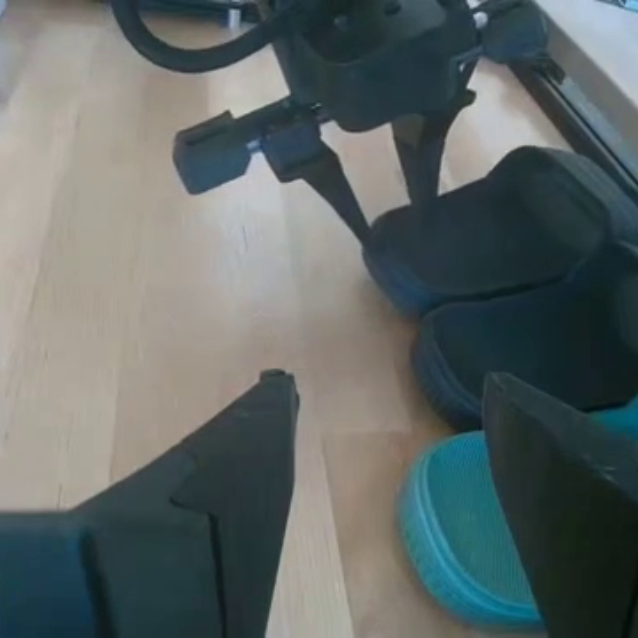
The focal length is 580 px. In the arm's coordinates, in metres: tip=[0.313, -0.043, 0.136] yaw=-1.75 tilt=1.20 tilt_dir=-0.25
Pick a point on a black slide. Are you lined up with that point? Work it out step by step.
Black slide: pixel (486, 245)
Going straight down, the gripper lands: below the picture
Gap right in the picture ≈ 0.098 m
Gap up in the picture ≈ 0.217 m
Picture right, in the arm's axes = (cos(yaw), sin(yaw)) = (cos(-1.75), sin(-1.75)) = (-0.178, -0.984)
Picture up, in the arm's axes = (-sin(yaw), cos(yaw)) = (0.984, -0.178)
Move = gap right × picture right + gap up × picture up = 0.098 × (-0.178, -0.984) + 0.217 × (0.984, -0.178) = (0.196, -0.135) m
New position = tip + move = (0.313, -0.043) + (0.196, -0.135) = (0.509, -0.178) m
Length of the move = √(0.196² + (-0.135)²) = 0.238 m
Lined up (within 0.02 m)? 0.238 ≥ 0.02, so no
